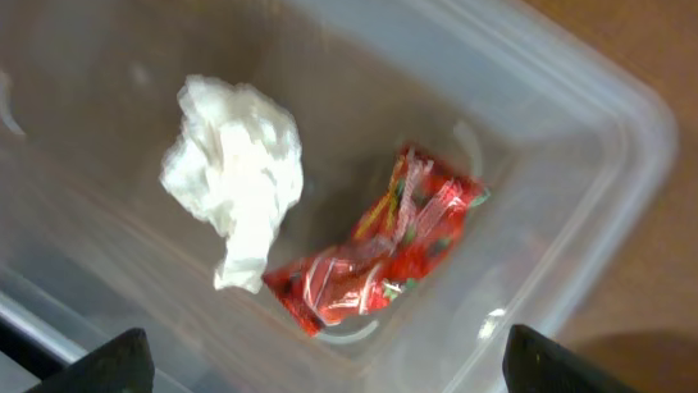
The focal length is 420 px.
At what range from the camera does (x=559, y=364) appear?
0.07 metres

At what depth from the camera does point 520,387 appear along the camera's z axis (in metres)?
0.09

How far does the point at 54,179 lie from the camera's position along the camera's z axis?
24.7 cm

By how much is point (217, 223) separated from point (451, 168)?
0.429 feet

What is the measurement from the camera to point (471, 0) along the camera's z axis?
0.22 metres

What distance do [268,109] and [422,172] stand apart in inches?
3.22

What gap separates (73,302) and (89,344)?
1.14 inches

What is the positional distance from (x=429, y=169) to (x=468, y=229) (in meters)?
0.05

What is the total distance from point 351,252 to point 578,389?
0.15 m

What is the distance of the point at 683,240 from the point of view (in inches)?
9.14

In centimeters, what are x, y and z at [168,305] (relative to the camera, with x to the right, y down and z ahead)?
(-11.1, 6.7, 25.0)

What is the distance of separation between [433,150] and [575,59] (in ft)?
0.29

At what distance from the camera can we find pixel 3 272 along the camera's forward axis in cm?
25.5

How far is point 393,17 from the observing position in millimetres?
226

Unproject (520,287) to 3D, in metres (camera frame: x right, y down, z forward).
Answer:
(0.097, 0.052, 0.239)

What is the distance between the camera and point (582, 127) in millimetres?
229

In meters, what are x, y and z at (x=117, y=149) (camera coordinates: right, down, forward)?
(-0.139, -0.028, 0.243)

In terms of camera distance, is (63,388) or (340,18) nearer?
(63,388)

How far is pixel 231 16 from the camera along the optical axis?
9.13 inches

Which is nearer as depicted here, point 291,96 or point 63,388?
point 63,388

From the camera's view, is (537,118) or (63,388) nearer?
(63,388)
